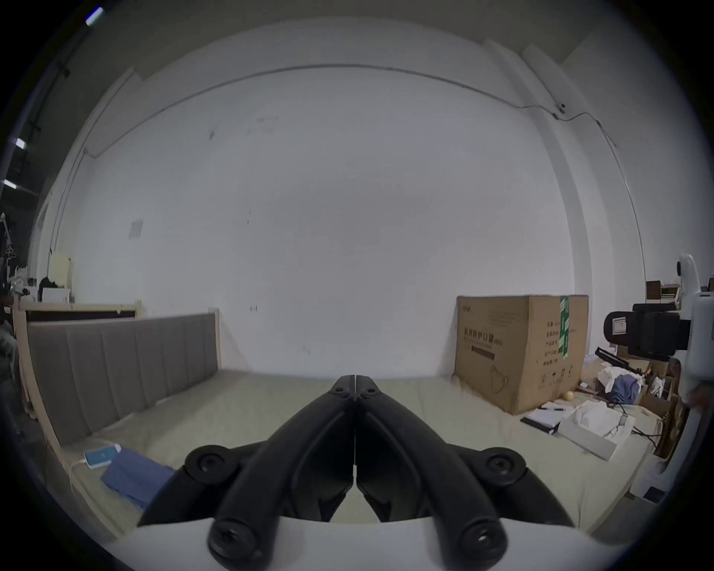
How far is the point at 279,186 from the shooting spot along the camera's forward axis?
1.231 meters

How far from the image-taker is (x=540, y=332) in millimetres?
618

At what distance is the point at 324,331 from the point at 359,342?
209mm

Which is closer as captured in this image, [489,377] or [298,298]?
[489,377]

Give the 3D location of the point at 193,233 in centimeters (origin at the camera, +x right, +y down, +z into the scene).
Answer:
(-116.6, -37.6, 118.3)

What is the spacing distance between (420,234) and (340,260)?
1.705 ft

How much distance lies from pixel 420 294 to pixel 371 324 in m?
0.343

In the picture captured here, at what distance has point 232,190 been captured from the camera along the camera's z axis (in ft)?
3.983

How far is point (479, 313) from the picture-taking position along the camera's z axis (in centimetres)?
98.5

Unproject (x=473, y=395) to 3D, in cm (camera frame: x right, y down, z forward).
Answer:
(57.3, 53.8, 84.8)

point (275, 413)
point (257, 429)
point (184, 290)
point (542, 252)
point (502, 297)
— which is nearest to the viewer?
point (257, 429)

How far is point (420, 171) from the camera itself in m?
1.281

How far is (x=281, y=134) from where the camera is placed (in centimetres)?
125.2

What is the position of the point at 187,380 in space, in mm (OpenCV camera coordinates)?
(-849, 470, 767)

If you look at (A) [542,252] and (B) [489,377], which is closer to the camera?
(B) [489,377]

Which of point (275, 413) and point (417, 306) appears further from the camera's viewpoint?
point (417, 306)

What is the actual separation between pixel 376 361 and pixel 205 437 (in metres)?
0.963

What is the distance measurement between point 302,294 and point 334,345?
352 mm

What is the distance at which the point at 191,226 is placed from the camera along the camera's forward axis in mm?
1184

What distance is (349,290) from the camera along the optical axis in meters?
1.217

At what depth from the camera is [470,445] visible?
48.4 centimetres

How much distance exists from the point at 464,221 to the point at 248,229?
1.425 metres

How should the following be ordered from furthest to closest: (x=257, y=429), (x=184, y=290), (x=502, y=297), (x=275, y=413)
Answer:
(x=184, y=290), (x=502, y=297), (x=275, y=413), (x=257, y=429)
